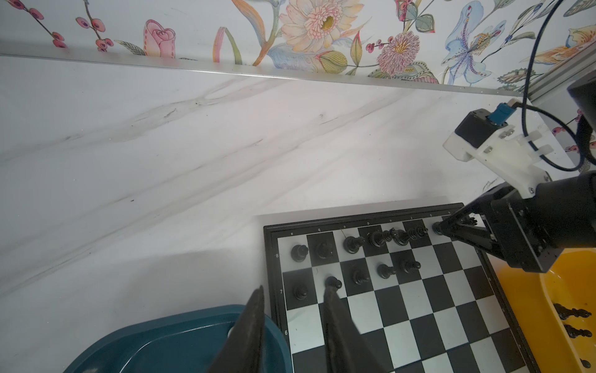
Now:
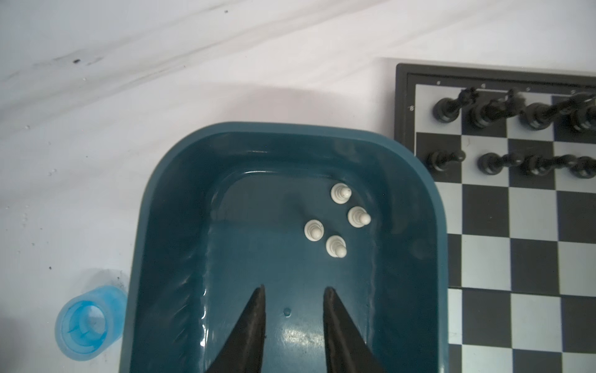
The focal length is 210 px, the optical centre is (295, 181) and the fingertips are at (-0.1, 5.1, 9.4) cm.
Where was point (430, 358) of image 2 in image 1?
out of view
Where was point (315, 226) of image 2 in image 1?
out of view
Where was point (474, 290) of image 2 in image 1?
out of view
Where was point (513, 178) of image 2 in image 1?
[348, 289]
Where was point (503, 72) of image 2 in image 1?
[328, 219]
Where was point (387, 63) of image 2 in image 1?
[262, 219]
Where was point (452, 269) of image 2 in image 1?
out of view
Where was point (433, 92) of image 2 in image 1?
[289, 241]
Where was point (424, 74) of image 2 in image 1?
[282, 230]
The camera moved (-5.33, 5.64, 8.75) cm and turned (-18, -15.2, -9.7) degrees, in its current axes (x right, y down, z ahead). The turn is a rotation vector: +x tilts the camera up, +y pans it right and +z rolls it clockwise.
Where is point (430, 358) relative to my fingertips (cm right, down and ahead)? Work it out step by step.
Same point in image 1: out of view, so can't triangulate
Depth: about 11.2 cm
Right of the camera: about 7.2 cm
Down from the camera: about 8.9 cm
Offset = (right, down, depth) - fingertips = (7.2, 8.9, 11.2) - (-0.1, 5.1, 9.4) = (7.3, 3.8, 1.8) cm
Between the fingers? no
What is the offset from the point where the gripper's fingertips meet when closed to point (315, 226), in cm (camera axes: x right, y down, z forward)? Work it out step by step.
Same point in image 1: out of view, so can't triangulate
Depth: about 16.7 cm
Right of the camera: about 1.7 cm
Down from the camera: about 3.3 cm
Offset = (right, down, depth) - fingertips = (1.7, 3.3, 16.7) - (-0.1, 5.1, 9.4) = (1.8, -1.8, 7.3) cm
Between the fingers? no
